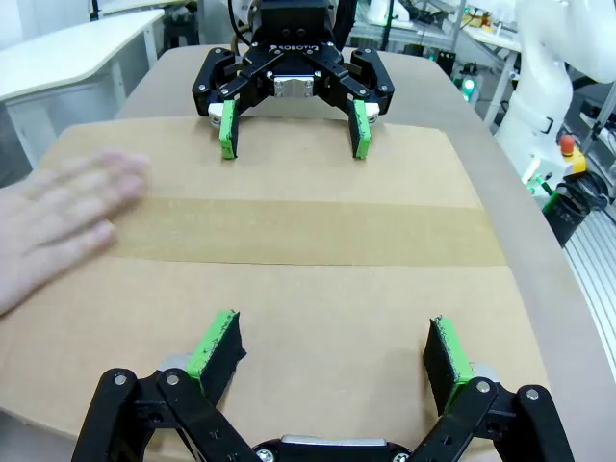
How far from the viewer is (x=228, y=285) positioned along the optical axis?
16.9 centimetres

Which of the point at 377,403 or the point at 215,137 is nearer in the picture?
the point at 377,403

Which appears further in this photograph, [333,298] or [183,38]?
[183,38]

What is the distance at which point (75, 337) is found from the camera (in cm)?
13.7

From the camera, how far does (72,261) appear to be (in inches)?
6.57

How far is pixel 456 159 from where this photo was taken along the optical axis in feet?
0.823

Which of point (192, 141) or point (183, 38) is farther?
point (183, 38)

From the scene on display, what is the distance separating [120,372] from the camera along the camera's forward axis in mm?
90

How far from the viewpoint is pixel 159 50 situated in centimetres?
215.5

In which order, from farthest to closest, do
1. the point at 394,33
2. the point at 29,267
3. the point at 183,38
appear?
1. the point at 183,38
2. the point at 394,33
3. the point at 29,267

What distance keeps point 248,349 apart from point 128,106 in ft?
1.668

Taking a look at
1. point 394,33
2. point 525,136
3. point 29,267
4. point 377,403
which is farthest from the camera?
point 394,33

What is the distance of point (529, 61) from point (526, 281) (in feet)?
1.356

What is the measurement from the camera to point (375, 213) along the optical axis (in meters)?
0.208

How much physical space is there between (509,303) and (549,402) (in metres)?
0.101

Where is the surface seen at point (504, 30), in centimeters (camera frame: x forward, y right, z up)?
(137.1, 100.4, 105.5)

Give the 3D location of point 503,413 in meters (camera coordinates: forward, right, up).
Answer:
(0.081, 0.057, -0.051)

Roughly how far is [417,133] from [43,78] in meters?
0.870

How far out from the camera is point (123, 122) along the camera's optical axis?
0.264m

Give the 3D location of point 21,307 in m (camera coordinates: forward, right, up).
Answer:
(0.145, -0.160, -0.040)

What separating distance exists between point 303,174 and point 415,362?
0.138 metres

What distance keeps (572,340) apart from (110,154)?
16.77 inches

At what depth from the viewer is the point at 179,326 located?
0.490 feet
